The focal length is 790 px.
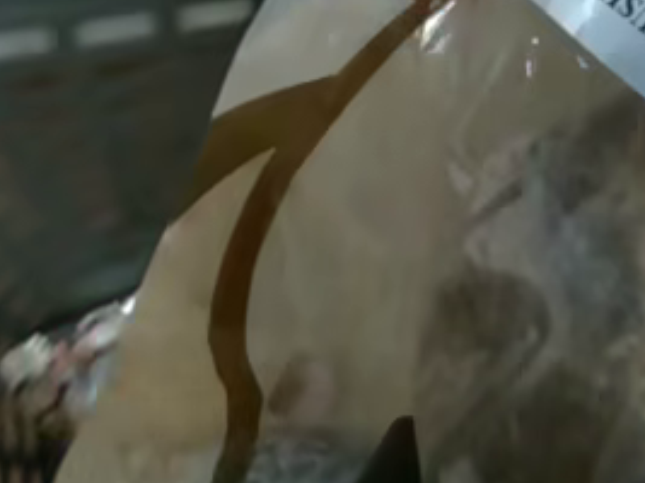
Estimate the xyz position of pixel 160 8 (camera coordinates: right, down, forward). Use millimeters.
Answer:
(-60, -88, 304)

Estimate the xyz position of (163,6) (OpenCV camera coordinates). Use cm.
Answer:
(-5.9, -8.9, 30.2)

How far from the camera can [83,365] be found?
16.17 inches

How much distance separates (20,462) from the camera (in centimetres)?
39.5

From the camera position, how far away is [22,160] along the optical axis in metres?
0.355

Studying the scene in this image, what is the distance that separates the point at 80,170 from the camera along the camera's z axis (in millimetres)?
376

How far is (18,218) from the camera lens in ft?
1.263

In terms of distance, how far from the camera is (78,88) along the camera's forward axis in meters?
0.328

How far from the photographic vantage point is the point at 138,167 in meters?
0.388

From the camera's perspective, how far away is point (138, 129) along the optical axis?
0.363 m

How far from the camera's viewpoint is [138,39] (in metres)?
0.315

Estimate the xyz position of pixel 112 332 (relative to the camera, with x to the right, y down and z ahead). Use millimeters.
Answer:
(-102, 44, 417)
